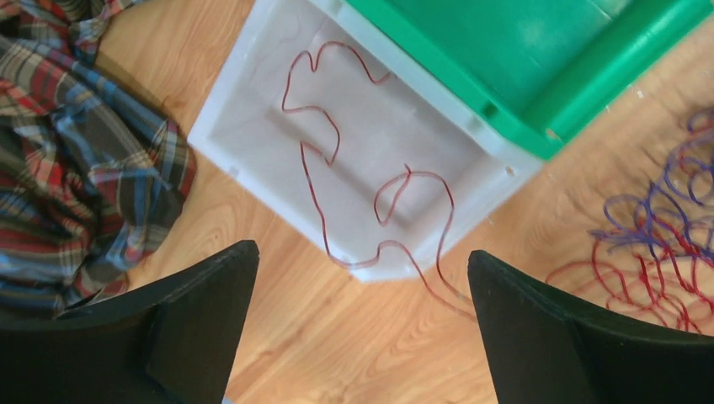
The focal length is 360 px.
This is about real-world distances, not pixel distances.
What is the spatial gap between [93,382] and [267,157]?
0.186m

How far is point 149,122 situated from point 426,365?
12.92 inches

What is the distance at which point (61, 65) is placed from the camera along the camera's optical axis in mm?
271

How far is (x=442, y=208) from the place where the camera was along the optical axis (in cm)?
26.4

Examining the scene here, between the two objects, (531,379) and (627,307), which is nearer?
(531,379)

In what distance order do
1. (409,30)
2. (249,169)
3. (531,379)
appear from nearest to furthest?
1. (531,379)
2. (409,30)
3. (249,169)

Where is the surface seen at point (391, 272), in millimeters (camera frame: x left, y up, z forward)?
(-18, -43, 238)

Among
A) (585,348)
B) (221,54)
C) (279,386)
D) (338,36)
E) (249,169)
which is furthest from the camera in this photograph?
(279,386)

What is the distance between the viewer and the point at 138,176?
0.939 ft

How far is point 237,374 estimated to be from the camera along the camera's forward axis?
1.391ft

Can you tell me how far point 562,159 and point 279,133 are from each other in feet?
0.661

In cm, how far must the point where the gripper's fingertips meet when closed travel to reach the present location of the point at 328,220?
8.2

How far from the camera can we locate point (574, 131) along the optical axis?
206 millimetres

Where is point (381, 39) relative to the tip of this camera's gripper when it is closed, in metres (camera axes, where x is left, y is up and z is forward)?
(-0.010, 0.098, 0.024)

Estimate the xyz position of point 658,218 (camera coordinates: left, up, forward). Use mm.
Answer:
(-204, -9, 248)

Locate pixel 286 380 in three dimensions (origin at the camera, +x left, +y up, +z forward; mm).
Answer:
(87, -198, 408)

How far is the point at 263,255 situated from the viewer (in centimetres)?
34.3

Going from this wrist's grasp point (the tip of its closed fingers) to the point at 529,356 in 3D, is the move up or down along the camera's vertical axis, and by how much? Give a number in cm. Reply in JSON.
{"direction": "down", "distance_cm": 2.0}

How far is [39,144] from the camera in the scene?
30.1 cm

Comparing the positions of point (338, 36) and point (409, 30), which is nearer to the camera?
point (409, 30)

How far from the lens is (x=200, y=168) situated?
1.055 feet

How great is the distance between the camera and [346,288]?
13.23 inches

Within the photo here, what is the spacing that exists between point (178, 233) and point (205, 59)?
173 millimetres

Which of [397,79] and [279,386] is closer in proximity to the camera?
[397,79]

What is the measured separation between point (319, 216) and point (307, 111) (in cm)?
9.2

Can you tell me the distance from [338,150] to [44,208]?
0.264 m

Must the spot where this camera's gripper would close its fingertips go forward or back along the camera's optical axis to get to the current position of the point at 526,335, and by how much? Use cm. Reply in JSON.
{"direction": "back", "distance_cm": 5.6}
